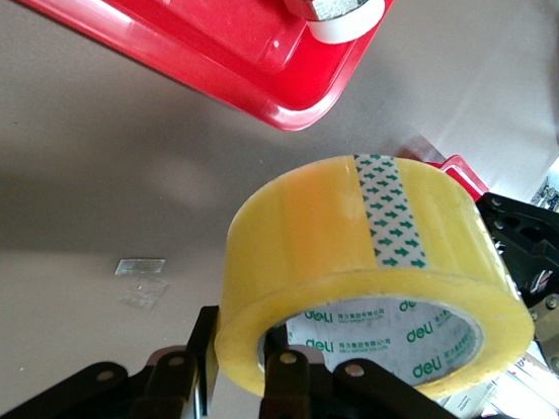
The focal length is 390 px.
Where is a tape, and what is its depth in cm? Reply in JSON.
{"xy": [367, 252], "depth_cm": 11.1}
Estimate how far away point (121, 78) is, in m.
0.174
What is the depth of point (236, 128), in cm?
23.4
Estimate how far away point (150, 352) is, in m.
0.284
